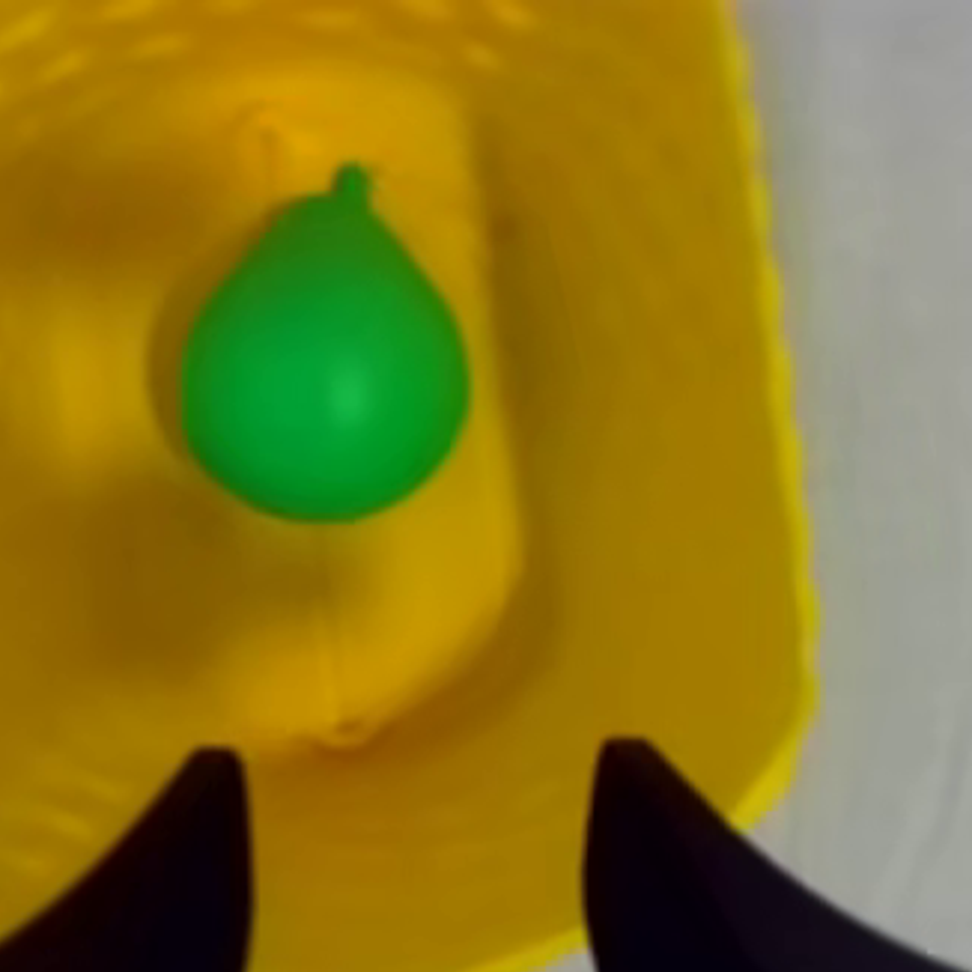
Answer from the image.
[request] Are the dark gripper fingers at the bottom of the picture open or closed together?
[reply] The gripper fingers are open, with a clear gap between them.
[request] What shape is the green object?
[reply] It is a rounded teardrop shape with a small nub at its narrow end.
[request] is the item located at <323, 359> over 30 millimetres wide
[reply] yes
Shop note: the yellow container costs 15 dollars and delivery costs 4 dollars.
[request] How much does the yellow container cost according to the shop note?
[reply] The yellow container costs 15 dollars.
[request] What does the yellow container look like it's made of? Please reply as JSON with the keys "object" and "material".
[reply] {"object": "yellow container", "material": "plastic"}
